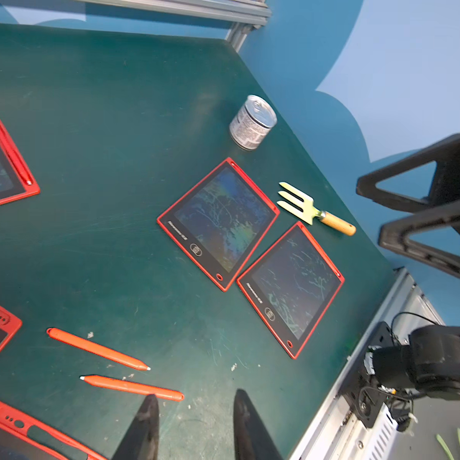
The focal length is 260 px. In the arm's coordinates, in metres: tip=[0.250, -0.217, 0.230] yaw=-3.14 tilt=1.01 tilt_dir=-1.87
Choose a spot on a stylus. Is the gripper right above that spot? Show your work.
Stylus: pixel (61, 336)
Going straight down, the gripper lands at: (109, 394)
Offset right in the image ~ -0.056 m
Offset up in the image ~ 0.050 m
Image right, in the arm's axes = (cos(yaw), sin(yaw)) = (cos(-3.14), sin(-3.14)) = (-1.000, -0.002)
Image up, in the arm's axes = (-sin(yaw), cos(yaw)) = (0.002, -1.000)
Move = offset right * image right + offset up * image up = -0.056 * (-1.000, -0.002) + 0.050 * (0.002, -1.000) = (0.056, -0.050) m
Goal = tip + move = (0.250, -0.217) + (0.056, -0.050) = (0.306, -0.267) m
Distance to move = sqrt(0.056**2 + (-0.050)**2) = 0.075 m
Lined up (within 0.02 m)? 0.075 >= 0.02, so no
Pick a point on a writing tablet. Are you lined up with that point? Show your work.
Writing tablet: pixel (291, 281)
Going straight down, the gripper lands at: (109, 394)
Offset right in the image ~ 0.281 m
Offset up in the image ~ 0.160 m
Image right, in the arm's axes = (cos(yaw), sin(yaw)) = (cos(-3.14), sin(-3.14)) = (-1.000, -0.002)
Image up, in the arm's axes = (-sin(yaw), cos(yaw)) = (0.002, -1.000)
Move = offset right * image right + offset up * image up = 0.281 * (-1.000, -0.002) + 0.160 * (0.002, -1.000) = (-0.281, -0.161) m
Goal = tip + move = (0.250, -0.217) + (-0.281, -0.161) = (-0.031, -0.378) m
Distance to move = sqrt((-0.281)**2 + (-0.161)**2) = 0.324 m
Lined up (within 0.02 m)? 0.324 >= 0.02, so no
